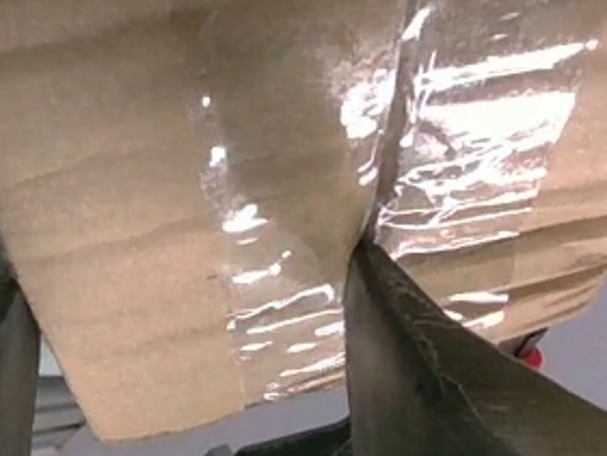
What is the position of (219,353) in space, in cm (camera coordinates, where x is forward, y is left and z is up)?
(15.7, 1.4, -2.1)

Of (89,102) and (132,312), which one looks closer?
(89,102)

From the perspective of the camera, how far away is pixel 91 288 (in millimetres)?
128

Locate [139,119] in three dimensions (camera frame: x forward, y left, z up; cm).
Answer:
(10.3, 1.9, 1.2)

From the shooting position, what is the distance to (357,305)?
0.409 ft

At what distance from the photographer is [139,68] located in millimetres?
96

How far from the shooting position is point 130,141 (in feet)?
0.346

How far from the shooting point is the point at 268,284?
14.2cm

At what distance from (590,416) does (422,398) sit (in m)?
0.014

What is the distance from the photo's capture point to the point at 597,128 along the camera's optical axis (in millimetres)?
136

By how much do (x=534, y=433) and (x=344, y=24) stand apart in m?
0.048

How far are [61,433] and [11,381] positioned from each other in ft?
2.376

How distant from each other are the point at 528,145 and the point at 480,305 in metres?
0.045

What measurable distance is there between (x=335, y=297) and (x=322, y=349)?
1.9cm

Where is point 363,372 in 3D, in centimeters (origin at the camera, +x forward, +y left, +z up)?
(11.7, -0.7, -1.8)

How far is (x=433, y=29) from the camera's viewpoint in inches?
4.23

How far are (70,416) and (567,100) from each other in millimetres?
706

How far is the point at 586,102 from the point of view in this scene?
130 millimetres

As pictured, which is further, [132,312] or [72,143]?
[132,312]

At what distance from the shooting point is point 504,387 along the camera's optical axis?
3.54 inches
